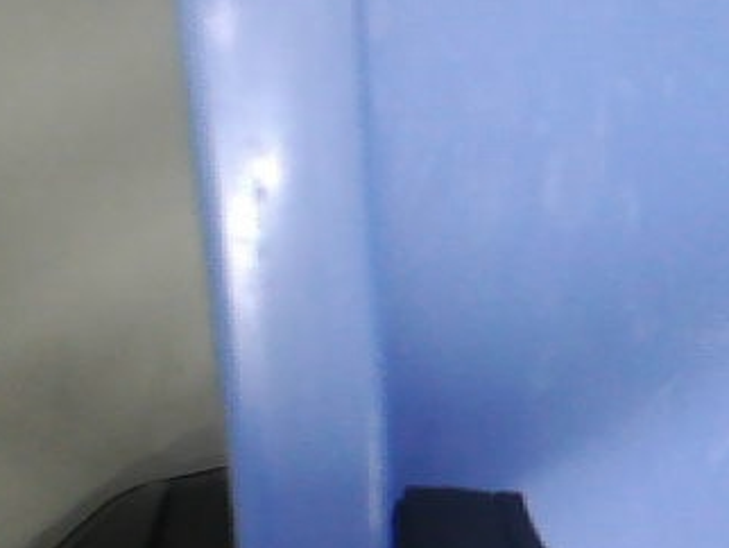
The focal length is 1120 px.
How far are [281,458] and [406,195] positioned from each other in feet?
0.145

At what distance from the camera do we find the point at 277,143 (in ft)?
0.269

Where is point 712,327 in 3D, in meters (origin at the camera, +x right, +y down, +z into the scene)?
(0.040, 0.006, 0.133)

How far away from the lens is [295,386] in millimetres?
86

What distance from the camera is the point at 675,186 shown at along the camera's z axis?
12.6 centimetres

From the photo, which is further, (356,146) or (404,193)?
(404,193)

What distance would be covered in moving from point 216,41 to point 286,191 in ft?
0.039

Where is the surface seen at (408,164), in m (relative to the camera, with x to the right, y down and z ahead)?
(0.005, -0.012, 0.122)

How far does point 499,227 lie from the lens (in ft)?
0.407

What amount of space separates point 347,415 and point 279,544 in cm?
1.1

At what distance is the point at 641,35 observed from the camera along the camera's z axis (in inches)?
4.86

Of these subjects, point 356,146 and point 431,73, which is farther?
point 431,73

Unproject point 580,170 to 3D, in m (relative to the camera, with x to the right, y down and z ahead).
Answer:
(0.023, -0.011, 0.123)

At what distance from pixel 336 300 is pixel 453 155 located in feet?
0.136

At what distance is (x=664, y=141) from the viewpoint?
4.91 inches

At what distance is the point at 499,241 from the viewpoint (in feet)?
0.409

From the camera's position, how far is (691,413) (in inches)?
5.38

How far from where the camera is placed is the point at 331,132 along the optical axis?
82 millimetres

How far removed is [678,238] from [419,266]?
30 mm

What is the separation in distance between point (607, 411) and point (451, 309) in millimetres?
24
